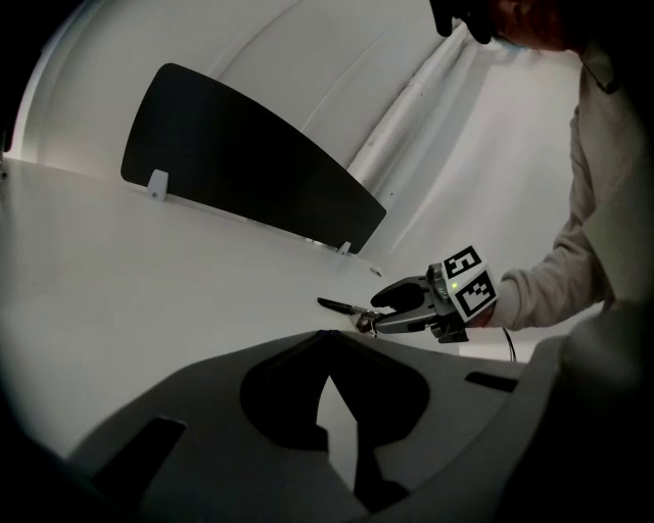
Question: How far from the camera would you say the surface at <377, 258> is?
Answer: ~936 millimeters

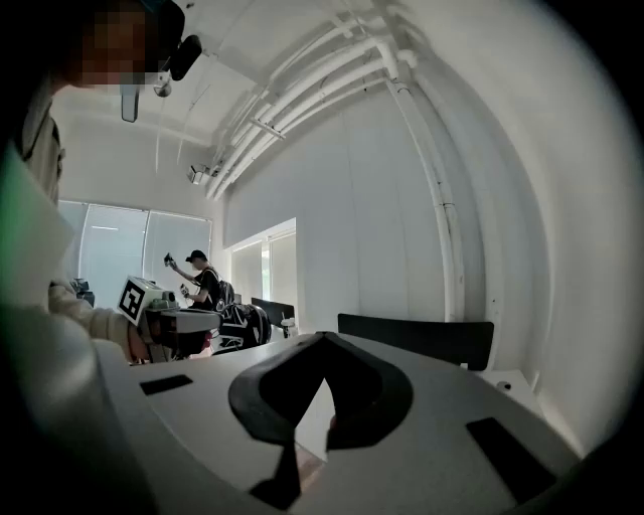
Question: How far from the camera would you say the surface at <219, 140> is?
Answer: ~2289 millimeters

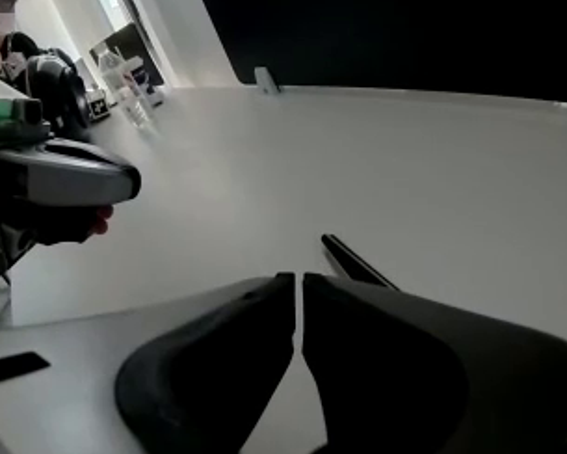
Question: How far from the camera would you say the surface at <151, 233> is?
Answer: ~367 millimeters

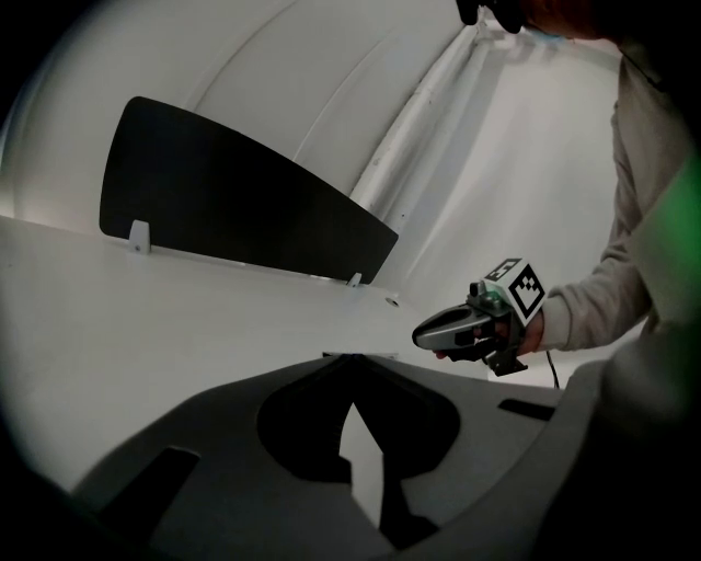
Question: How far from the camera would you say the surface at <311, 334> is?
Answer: ~290 millimeters

